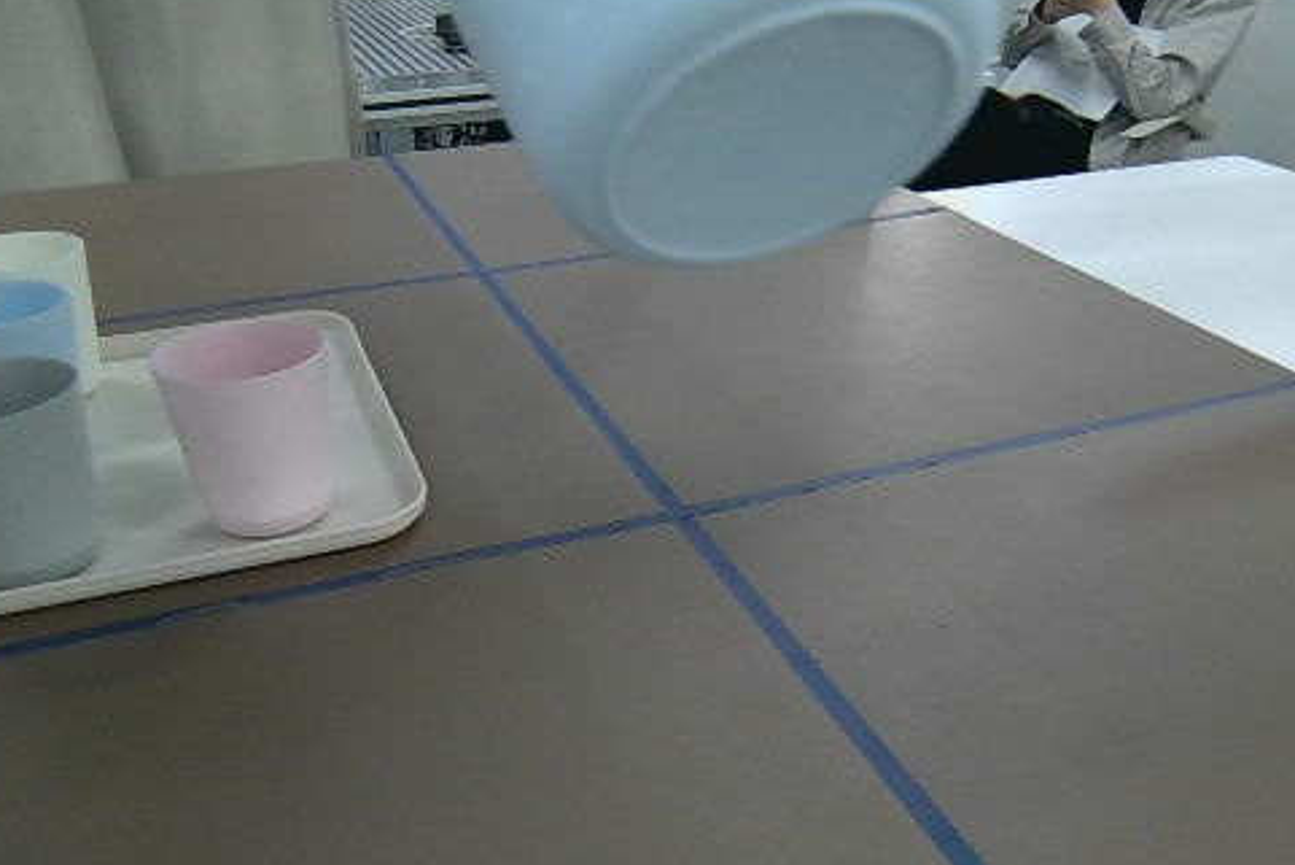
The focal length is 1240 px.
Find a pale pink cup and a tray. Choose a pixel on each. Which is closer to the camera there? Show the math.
Pale pink cup: pixel (243, 383), depth ≈ 53.1 cm
Tray: pixel (160, 532), depth ≈ 58.8 cm
Compare the depths: 53.1 < 58.8
Closer to the camera: pale pink cup
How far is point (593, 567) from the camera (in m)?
0.562
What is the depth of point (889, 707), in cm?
47.3
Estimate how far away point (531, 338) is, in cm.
80.5
